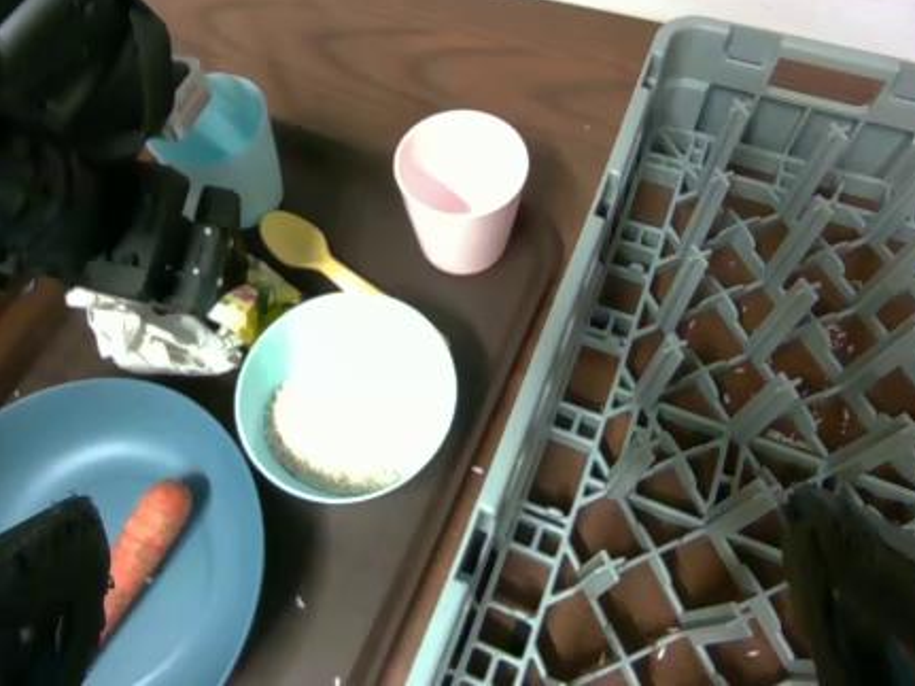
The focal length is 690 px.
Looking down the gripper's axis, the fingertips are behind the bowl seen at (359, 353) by 294 mm.
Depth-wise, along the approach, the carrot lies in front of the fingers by 208 mm.
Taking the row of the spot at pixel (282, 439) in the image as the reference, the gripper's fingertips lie below it.
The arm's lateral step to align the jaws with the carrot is 149 mm left.
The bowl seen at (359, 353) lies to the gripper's left.
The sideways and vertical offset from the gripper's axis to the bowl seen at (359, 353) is 45 mm left and 131 mm down.
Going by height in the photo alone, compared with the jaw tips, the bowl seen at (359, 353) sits higher.
